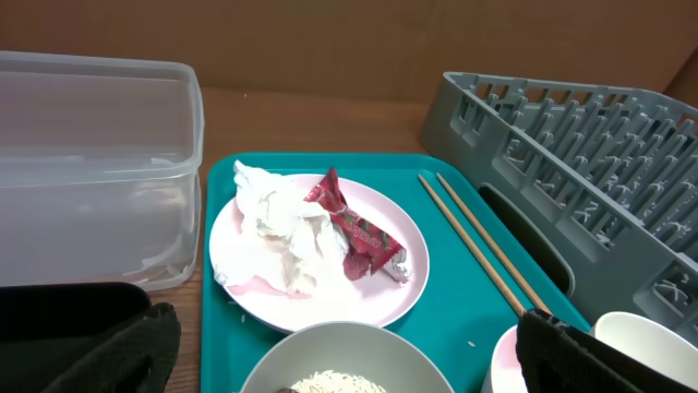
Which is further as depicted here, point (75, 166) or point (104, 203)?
point (75, 166)

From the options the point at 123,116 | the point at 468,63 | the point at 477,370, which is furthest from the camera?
the point at 468,63

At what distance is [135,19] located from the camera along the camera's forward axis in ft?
1.584

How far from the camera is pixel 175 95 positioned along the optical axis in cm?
33.8

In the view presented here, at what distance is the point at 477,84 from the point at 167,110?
41.1cm

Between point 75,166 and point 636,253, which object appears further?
point 75,166

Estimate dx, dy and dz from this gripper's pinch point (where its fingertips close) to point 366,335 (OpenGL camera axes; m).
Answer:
(0.011, -0.050, -0.119)

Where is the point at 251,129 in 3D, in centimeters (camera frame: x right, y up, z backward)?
(-13.3, 9.2, -47.6)

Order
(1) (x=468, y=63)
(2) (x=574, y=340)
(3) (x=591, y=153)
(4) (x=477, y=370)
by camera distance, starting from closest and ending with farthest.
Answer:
(2) (x=574, y=340)
(4) (x=477, y=370)
(3) (x=591, y=153)
(1) (x=468, y=63)

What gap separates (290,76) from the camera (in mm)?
581

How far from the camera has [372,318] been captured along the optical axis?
26.8cm

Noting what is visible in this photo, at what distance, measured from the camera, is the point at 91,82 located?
31.8cm

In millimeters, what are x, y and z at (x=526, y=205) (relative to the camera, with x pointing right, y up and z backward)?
(184, -9, -369)

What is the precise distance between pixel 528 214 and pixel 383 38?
37.3cm

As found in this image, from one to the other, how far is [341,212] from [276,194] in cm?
6.1

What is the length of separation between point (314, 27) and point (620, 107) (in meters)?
0.561

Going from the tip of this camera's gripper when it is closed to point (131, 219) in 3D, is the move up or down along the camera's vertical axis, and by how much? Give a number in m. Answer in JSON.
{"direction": "up", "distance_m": 0.020}

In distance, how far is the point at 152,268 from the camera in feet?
0.842

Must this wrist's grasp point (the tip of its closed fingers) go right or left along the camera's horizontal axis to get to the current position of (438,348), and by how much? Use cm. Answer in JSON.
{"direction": "right", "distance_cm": 6.8}

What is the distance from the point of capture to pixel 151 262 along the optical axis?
0.253 m

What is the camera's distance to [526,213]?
369 mm

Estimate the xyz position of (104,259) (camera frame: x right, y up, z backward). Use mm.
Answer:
(-163, -41, -232)

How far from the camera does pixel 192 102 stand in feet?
0.941

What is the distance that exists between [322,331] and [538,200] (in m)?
0.267

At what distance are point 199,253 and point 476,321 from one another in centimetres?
23.8

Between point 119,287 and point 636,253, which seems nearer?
point 119,287

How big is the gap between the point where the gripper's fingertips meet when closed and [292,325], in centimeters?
16.7
